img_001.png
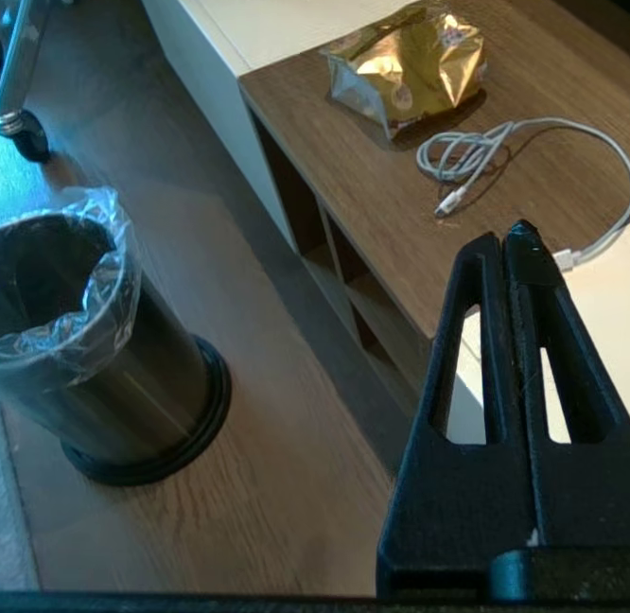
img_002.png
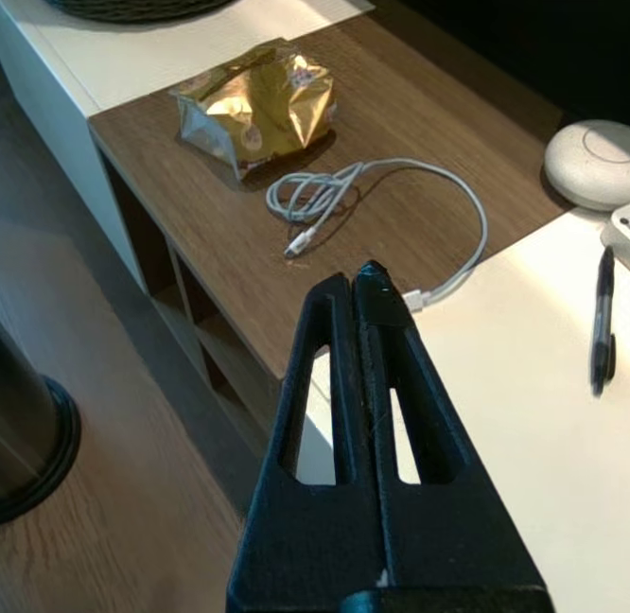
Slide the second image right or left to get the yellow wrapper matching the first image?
Right.
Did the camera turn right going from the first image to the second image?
Yes.
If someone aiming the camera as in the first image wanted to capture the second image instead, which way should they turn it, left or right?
Right.
